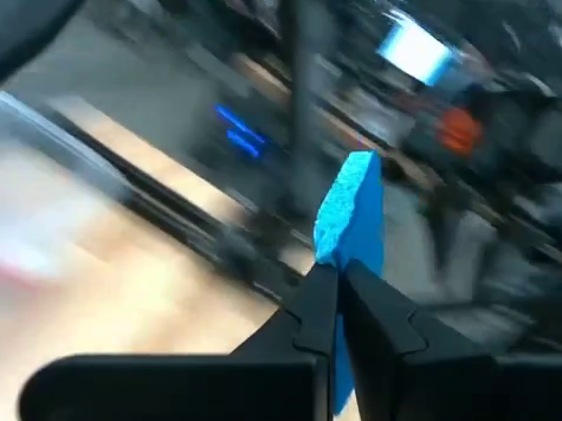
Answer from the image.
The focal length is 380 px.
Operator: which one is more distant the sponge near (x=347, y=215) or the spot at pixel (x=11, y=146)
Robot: the spot at pixel (x=11, y=146)
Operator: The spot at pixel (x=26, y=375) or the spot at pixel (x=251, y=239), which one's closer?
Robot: the spot at pixel (x=26, y=375)
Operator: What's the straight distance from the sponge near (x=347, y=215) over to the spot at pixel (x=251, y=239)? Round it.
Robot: 0.46 metres
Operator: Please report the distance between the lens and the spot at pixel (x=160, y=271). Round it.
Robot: 0.50 metres
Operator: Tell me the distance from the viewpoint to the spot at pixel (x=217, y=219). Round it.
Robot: 0.63 metres
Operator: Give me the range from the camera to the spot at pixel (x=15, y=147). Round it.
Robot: 0.55 metres
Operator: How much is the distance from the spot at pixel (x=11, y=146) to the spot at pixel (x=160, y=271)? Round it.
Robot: 0.28 metres
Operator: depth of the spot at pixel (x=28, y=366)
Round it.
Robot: 0.34 metres
